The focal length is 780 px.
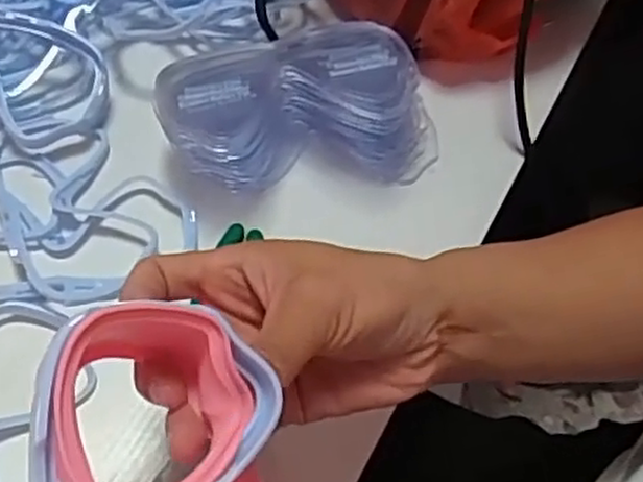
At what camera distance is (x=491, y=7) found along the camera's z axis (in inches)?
19.32

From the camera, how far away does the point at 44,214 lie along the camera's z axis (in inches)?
16.65

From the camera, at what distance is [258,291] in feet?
0.969

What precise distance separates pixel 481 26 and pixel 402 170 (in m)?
0.111

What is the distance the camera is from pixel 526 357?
1.091 ft

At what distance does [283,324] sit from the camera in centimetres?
27.3

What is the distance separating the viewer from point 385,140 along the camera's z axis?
0.454m

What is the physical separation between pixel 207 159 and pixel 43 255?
104 mm

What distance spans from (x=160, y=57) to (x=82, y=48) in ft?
0.171

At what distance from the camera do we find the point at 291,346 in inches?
10.60

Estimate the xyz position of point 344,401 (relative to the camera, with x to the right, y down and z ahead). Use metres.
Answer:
(0.008, 0.062, 0.301)

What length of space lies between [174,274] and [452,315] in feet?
0.355

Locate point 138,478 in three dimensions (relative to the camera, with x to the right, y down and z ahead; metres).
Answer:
(-0.084, 0.109, 0.349)

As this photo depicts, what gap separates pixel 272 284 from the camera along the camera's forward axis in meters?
0.289

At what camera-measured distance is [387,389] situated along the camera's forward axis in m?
0.301

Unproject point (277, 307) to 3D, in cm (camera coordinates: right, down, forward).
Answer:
(-1.7, 2.4, 28.0)

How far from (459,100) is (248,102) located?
17.0cm
